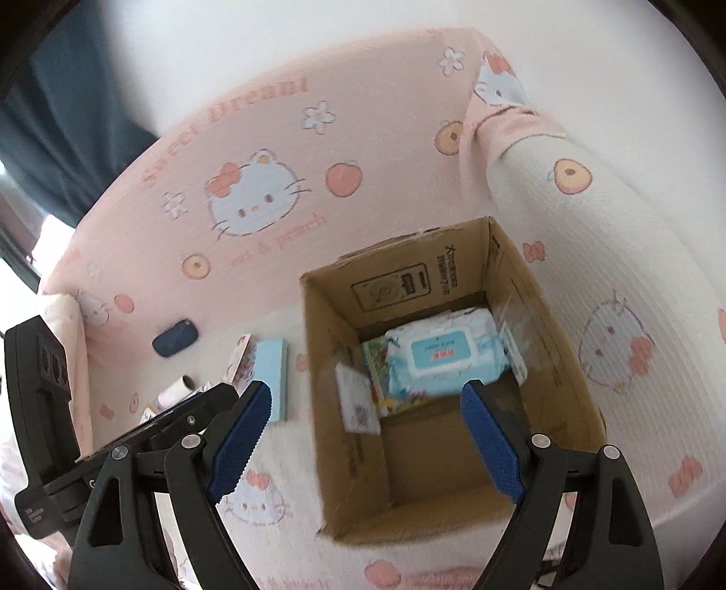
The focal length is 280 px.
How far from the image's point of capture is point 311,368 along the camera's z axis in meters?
0.268

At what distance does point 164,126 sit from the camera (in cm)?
35.8

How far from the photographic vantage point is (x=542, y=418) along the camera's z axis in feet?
0.809

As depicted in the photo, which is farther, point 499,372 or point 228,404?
point 499,372

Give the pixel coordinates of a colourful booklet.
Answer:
[378,367]

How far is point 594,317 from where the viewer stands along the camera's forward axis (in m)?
0.258

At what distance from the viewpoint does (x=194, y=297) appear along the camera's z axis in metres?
0.559

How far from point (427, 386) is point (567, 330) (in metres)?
0.217

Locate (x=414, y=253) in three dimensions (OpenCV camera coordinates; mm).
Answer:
(59, -63, 330)

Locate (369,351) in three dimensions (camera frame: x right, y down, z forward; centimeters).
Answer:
(0.7, 7.2, 44.2)

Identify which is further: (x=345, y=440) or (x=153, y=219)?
(x=153, y=219)

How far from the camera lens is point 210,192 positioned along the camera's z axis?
42.6cm

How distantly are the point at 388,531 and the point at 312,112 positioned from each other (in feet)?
1.802

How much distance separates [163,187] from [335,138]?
0.333 meters

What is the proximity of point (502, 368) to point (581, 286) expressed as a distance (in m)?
0.150

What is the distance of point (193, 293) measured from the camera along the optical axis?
0.553 metres

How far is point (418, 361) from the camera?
0.364 metres

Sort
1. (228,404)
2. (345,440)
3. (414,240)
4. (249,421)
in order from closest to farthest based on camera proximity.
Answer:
(249,421), (228,404), (345,440), (414,240)
